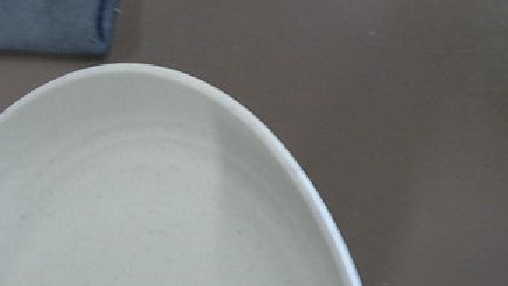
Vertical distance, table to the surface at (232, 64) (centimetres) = 0.0
